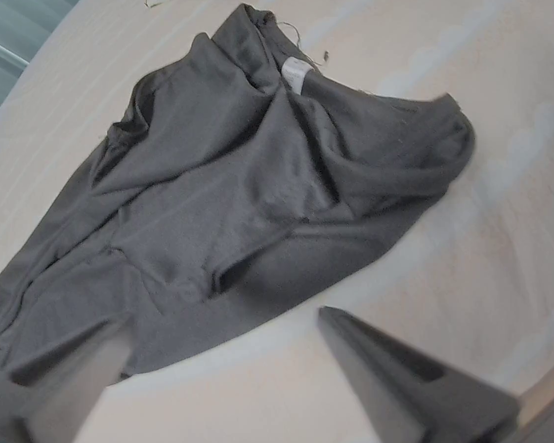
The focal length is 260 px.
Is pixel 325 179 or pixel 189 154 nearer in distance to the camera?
pixel 325 179

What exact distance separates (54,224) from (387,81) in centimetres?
33.6

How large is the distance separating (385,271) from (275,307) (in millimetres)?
55

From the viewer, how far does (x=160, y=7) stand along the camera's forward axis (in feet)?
0.848

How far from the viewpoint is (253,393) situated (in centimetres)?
12.6

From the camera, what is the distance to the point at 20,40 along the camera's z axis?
71.6 cm

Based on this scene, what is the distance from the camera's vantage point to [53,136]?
0.292 metres

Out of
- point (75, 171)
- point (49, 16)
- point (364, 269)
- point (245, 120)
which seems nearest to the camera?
point (364, 269)

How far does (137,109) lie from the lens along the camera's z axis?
6.82 inches

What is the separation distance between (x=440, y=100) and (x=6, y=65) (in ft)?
6.278

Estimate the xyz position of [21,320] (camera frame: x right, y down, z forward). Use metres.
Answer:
(-0.303, 0.140, 0.210)

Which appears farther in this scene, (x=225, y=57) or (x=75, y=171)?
(x=75, y=171)

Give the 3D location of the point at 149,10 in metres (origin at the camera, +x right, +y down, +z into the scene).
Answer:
(-0.179, -0.318, 0.271)

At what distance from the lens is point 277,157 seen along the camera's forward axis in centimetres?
13.2

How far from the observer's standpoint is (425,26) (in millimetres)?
134

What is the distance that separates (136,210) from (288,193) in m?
0.119

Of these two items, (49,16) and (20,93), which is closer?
(20,93)

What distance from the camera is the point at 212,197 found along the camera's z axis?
0.149 m

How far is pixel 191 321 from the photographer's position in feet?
0.460

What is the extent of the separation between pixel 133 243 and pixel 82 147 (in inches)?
7.40

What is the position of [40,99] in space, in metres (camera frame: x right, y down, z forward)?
(-0.546, -0.276, 0.389)

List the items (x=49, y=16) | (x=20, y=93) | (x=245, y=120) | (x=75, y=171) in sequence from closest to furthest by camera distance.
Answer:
(x=245, y=120)
(x=75, y=171)
(x=20, y=93)
(x=49, y=16)

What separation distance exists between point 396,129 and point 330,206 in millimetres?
52
